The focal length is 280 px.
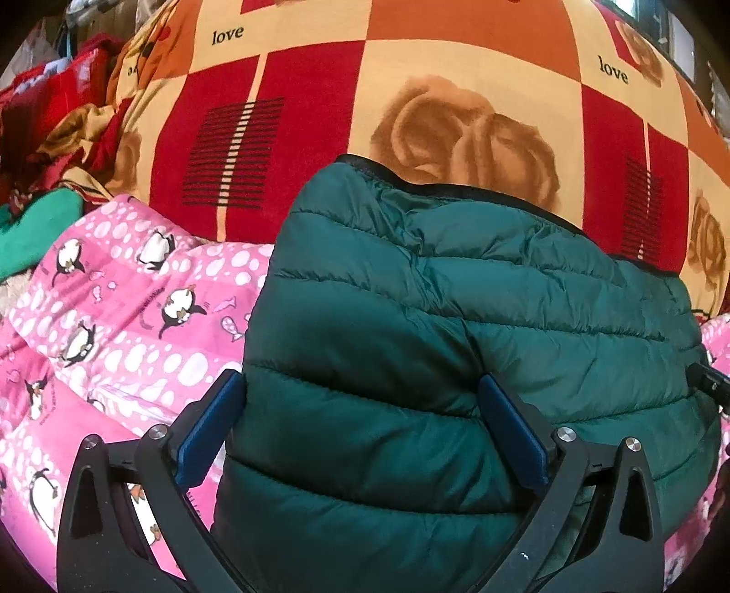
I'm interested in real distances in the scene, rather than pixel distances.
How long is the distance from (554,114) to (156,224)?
471 mm

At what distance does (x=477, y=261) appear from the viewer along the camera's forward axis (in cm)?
13.1

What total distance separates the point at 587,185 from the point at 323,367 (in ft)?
1.084

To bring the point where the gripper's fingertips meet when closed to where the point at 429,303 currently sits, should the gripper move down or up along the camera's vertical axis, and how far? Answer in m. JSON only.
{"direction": "up", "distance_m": 0.033}

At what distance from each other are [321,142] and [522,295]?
240 millimetres

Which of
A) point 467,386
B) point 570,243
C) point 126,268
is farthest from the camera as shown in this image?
point 126,268

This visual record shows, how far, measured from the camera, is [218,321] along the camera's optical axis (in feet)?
0.628

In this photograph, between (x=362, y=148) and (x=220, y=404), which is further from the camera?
(x=362, y=148)

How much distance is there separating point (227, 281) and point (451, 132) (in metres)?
0.252

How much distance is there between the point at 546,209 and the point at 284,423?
0.980 feet

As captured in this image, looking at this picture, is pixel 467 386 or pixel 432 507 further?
pixel 467 386

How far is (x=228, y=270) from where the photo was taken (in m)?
0.231

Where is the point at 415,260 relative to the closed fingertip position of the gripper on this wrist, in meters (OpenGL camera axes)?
(0.026, 0.054, -0.004)

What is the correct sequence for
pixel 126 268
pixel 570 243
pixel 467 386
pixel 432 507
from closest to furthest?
pixel 432 507, pixel 467 386, pixel 570 243, pixel 126 268

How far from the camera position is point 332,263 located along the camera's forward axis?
4.97 inches

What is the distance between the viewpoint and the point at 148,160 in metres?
0.272

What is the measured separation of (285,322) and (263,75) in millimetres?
329

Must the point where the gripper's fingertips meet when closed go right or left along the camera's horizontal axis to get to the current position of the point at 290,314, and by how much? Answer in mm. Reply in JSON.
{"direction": "left", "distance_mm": 29}

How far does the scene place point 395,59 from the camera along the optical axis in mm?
219

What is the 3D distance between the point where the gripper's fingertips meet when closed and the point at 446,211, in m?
0.097

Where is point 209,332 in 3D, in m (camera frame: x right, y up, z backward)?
(-0.110, -0.024, -0.182)

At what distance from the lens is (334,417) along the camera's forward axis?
9.4 cm

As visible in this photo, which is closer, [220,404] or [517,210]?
[220,404]

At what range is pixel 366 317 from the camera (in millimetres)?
111

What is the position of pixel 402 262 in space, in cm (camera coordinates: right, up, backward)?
(1.9, 1.7, -13.0)

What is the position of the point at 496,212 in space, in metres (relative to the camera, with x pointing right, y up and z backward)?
(0.077, 0.050, -0.144)

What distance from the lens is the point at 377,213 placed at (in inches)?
5.67
